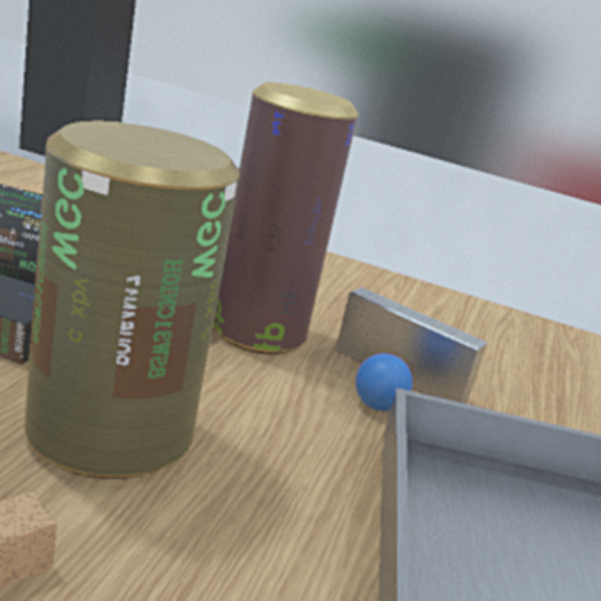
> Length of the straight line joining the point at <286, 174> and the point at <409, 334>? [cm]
11
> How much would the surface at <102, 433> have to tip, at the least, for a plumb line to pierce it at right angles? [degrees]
90
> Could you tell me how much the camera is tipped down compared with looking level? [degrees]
23
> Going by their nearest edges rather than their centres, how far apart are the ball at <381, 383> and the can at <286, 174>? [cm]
4
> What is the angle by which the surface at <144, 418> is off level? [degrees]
90
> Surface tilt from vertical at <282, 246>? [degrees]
0
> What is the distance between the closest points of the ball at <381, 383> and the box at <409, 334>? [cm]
2
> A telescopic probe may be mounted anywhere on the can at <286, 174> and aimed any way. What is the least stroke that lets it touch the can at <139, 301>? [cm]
7
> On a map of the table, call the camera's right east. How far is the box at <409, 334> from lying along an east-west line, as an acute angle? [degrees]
35
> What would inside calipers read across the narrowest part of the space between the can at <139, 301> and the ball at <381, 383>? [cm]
9
